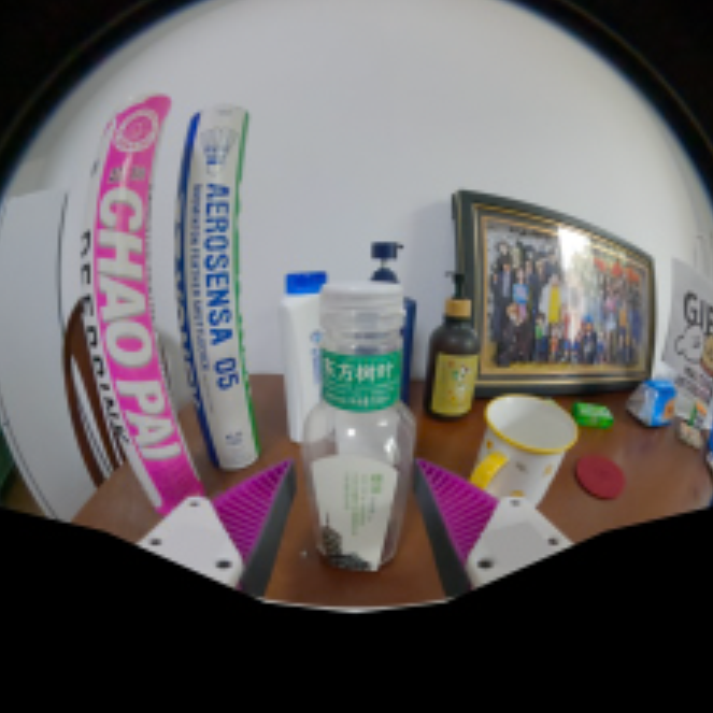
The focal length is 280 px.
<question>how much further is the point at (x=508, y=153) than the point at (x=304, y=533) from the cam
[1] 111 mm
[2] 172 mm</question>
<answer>2</answer>
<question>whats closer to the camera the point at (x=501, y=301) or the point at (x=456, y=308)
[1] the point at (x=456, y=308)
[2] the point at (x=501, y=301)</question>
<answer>1</answer>
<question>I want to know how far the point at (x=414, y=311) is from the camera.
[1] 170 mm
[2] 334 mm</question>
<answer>2</answer>
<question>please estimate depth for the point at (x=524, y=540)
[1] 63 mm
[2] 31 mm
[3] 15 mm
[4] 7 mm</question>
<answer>1</answer>
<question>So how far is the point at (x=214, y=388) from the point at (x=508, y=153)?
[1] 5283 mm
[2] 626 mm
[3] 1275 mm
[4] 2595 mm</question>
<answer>2</answer>
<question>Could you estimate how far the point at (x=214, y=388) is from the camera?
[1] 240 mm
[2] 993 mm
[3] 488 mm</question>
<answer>1</answer>
